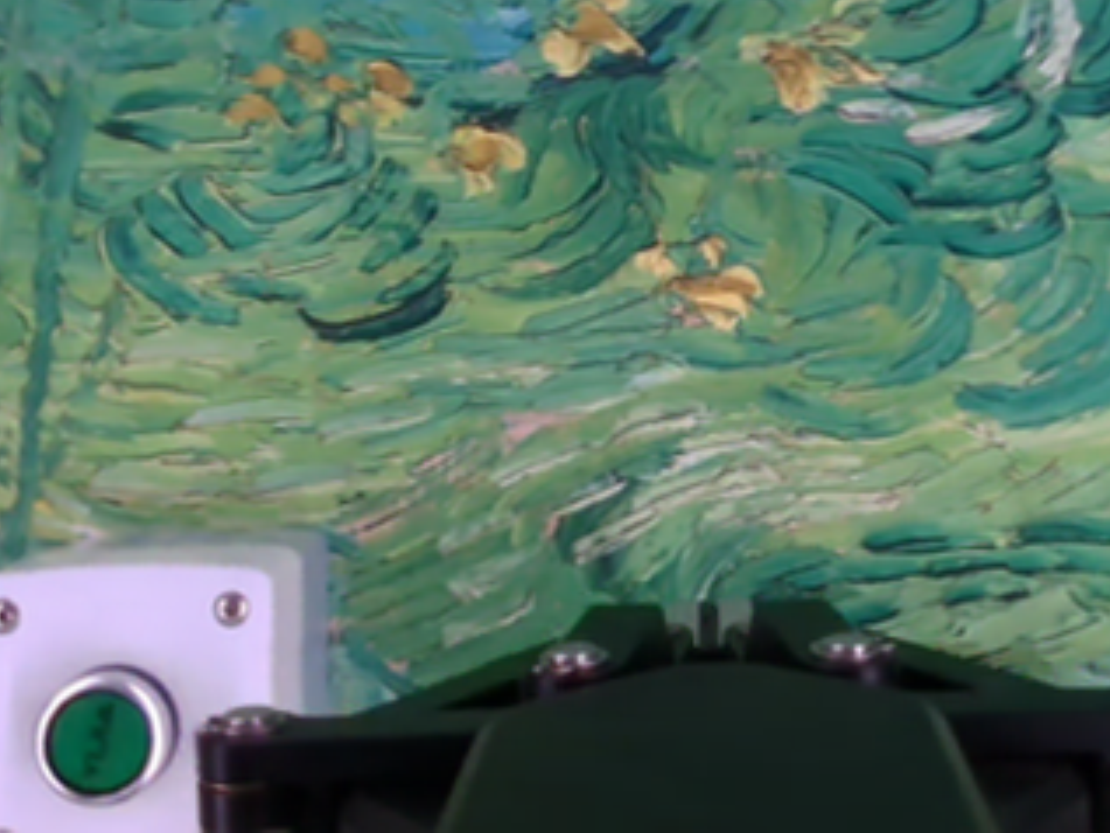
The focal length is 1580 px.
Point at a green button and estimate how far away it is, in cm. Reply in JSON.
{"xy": [96, 733], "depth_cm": 35.9}
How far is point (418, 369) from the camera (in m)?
0.452
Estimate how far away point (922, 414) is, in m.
0.459
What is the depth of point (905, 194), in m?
0.462
